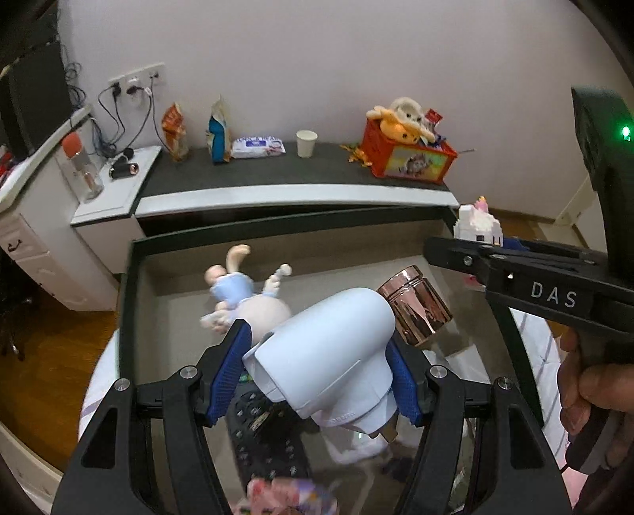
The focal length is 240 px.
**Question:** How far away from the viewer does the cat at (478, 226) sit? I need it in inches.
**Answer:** 4.6 inches.

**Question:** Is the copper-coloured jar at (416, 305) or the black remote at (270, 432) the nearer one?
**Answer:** The black remote.

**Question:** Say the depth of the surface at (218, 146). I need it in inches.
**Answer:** 28.4 inches.

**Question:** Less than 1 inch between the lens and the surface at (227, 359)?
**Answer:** No.

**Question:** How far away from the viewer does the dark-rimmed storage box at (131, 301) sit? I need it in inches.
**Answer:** 5.2 inches.

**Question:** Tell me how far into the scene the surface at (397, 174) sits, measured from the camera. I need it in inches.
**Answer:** 32.8 inches.

